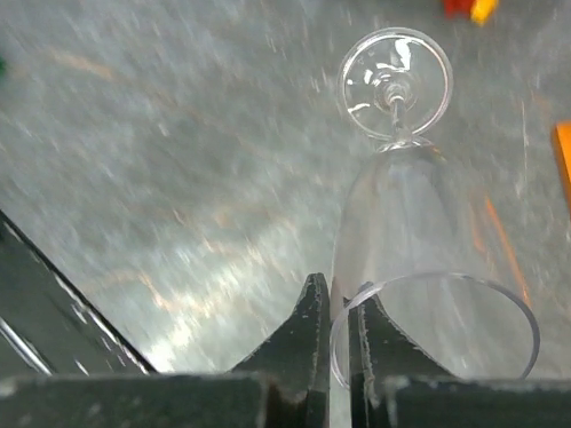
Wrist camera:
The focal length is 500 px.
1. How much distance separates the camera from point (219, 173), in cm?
Roughly 47.1 cm from the viewpoint.
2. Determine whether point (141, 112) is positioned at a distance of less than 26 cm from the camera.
no
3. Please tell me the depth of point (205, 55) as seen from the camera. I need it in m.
0.497 m or so.
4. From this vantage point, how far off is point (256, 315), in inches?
Looks like 17.2 in.
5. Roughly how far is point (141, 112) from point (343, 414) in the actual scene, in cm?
roughly 45.2 cm
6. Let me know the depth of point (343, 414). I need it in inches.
It's 3.7 in away.
